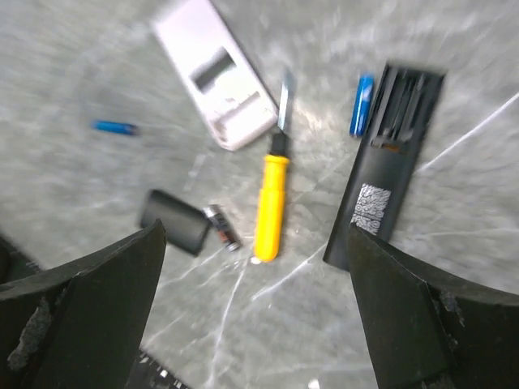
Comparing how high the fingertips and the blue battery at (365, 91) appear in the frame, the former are lower.
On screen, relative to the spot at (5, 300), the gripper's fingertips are higher.
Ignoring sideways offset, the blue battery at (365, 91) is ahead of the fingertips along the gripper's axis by 119mm.
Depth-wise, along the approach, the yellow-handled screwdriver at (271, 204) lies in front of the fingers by 66mm.
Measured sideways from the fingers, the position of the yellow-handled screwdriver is 9mm to the right.
